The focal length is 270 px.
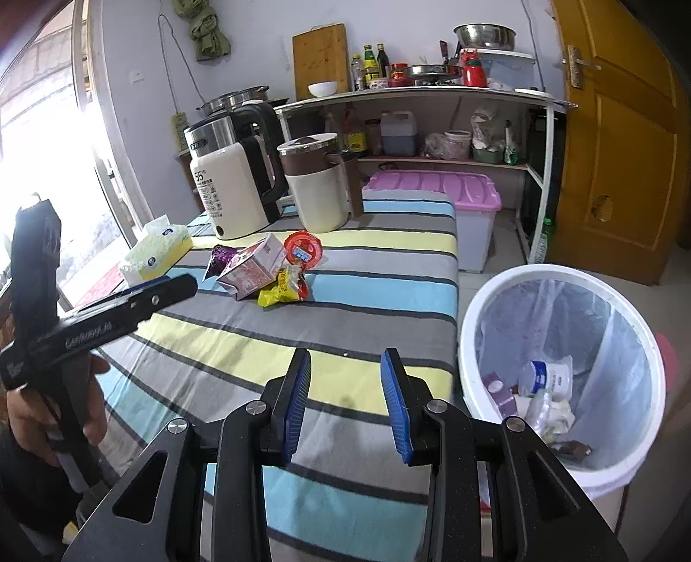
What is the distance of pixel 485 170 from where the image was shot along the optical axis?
41.52 inches

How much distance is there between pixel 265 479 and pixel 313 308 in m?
0.17

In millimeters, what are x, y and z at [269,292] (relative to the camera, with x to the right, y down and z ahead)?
(-79, 2, 276)

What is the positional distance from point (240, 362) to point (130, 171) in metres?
1.40

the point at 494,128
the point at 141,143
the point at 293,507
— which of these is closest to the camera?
the point at 293,507

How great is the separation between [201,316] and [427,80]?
3.283ft

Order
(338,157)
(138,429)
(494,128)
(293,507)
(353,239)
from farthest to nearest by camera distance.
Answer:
1. (494,128)
2. (353,239)
3. (338,157)
4. (138,429)
5. (293,507)

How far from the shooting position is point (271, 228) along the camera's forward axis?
0.44 m

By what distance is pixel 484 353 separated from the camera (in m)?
0.26

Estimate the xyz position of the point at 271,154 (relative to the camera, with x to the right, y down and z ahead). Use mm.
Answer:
(-109, -204, 353)

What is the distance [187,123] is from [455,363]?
1.68 m

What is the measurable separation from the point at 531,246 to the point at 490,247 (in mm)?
217

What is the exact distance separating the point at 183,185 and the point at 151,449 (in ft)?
5.29

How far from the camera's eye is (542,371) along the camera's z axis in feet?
0.81

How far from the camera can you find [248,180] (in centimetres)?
39.2

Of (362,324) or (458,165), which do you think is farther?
(458,165)

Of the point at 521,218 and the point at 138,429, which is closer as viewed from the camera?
the point at 138,429

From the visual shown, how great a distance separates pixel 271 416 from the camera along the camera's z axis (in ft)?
0.25

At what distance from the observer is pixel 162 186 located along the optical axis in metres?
1.12

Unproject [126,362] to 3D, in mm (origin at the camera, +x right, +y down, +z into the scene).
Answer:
(-278, 92, 248)

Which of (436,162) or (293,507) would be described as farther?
(436,162)

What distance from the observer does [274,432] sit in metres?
0.07

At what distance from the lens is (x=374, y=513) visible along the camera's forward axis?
0.390 feet
